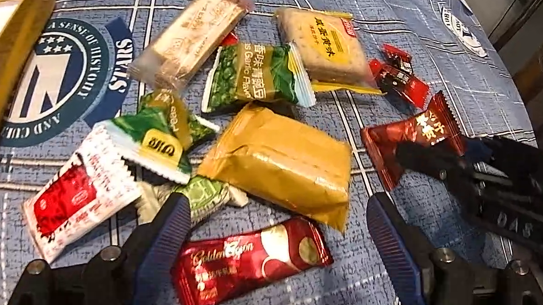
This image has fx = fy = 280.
Prompt: If the image is rotated 180 degrees, which side of the red golden-script packet at pixel <211, 272> does the yellow packet at pixel <301, 172> end up on: right or left?
Response: Left.

Prompt: If someone behind the camera can't find the red golden-script packet at pixel <211, 272>, should I say check to the left or right of the yellow packet at pixel <301, 172>?
Response: Left.

Prompt: If a banner gradually covered the image from the bottom up, which of the red golden-script packet at pixel <211, 272> or the yellow packet at pixel <301, 172> would be hidden first?
Response: The red golden-script packet.

Prompt: If this photo were flipped upside down, would the yellow packet at pixel <301, 172> appear above the red golden-script packet at pixel <211, 272>?
Response: No.

